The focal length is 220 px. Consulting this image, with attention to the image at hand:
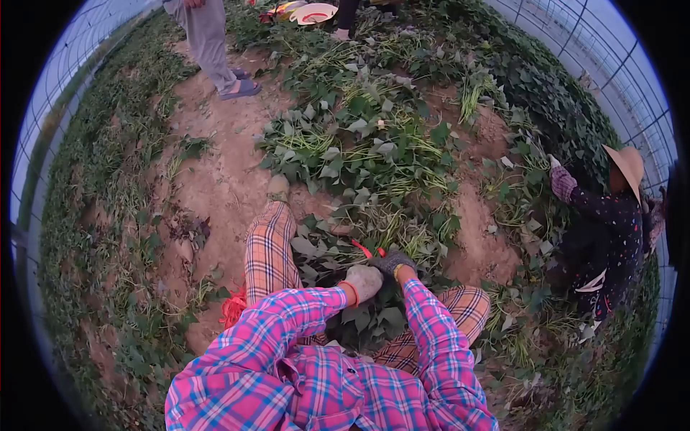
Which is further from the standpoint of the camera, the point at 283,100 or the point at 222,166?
the point at 283,100

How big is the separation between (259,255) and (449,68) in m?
1.176

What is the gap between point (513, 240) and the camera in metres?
0.744

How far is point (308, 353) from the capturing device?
0.265 m

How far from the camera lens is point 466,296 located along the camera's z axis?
38.2cm

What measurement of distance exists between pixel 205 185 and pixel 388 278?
2.886ft

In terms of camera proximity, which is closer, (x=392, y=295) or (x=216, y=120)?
(x=392, y=295)

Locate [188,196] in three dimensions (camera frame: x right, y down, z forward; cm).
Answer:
(-73.7, -8.6, 81.8)

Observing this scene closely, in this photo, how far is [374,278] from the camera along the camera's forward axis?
0.519 meters

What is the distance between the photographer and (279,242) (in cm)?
42.1

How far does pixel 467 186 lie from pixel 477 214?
0.116 meters

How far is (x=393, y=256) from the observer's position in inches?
21.32

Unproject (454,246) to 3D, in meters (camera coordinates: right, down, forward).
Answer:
(0.395, 0.114, 0.748)

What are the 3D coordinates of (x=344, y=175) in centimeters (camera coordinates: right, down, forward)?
(-1.8, -17.1, 93.0)

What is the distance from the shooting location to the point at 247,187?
86.1 cm

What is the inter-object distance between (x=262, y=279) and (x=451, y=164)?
28.82 inches

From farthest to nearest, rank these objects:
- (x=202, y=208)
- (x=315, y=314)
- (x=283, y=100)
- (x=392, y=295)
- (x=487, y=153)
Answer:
(x=283, y=100) → (x=487, y=153) → (x=202, y=208) → (x=392, y=295) → (x=315, y=314)

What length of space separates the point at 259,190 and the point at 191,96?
1.039 meters

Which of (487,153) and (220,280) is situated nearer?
(220,280)

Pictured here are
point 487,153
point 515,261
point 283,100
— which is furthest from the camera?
point 283,100

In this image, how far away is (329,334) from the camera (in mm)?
597

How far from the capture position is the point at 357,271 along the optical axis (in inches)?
20.38

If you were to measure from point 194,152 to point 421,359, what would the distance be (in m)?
1.214
